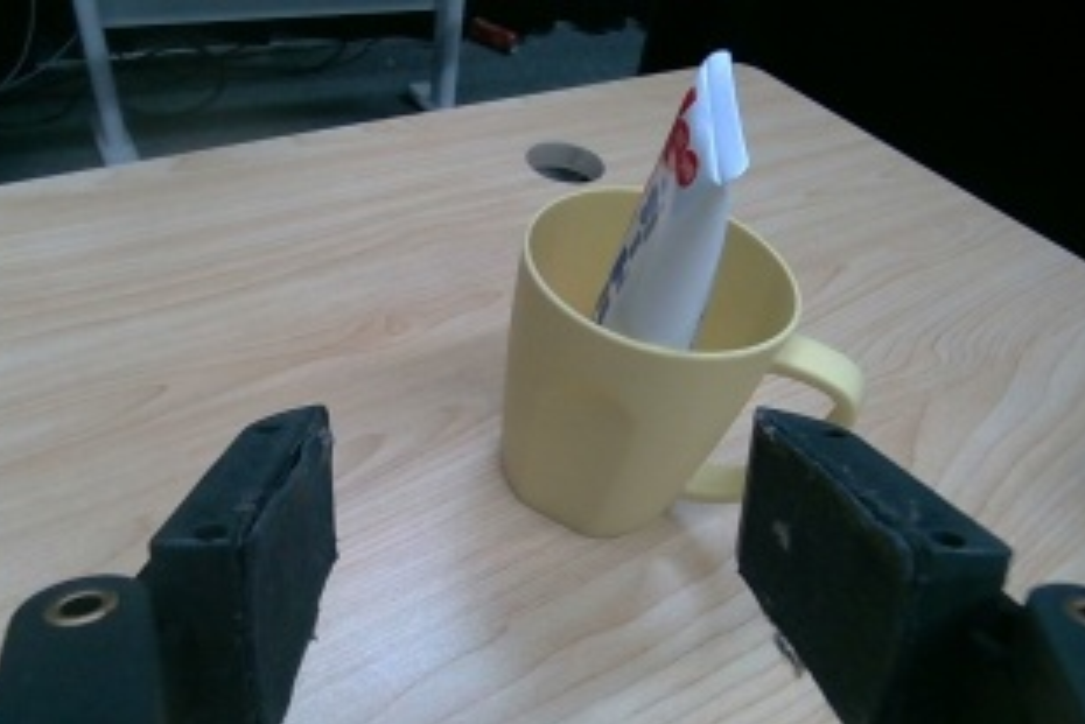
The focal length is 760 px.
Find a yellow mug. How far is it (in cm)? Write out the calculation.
Location: (621, 407)
Edges: (507, 353), (863, 379)
Size in the image = √((863 - 507)² + (379 - 353)²) = 357 px
Real size ≈ 10.9 cm
Distance = focal length · real size / size in the image = 760 · 10.9 / 357 = 23.2 cm
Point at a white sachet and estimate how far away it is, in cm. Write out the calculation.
Location: (659, 288)
Edges: (639, 337), (734, 100)
Size in the image = √((734 - 639)² + (337 - 100)²) = 255 px
Real size ≈ 6.4 cm
Distance = focal length · real size / size in the image = 760 · 6.4 / 255 = 19.1 cm
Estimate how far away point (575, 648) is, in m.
0.26
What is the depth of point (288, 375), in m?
0.32
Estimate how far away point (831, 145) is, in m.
0.54
